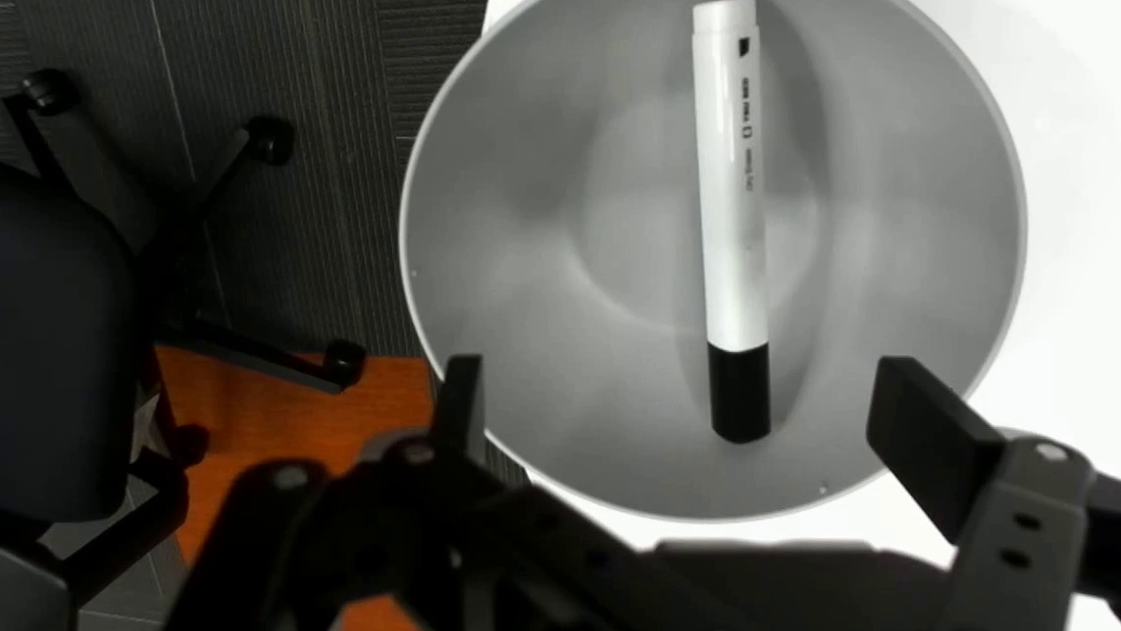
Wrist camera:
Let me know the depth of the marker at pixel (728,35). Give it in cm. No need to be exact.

The camera is 20 centimeters from the marker at pixel (728,35).

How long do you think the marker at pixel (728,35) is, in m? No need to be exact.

About 0.14 meters.

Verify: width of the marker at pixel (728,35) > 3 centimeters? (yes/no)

No.

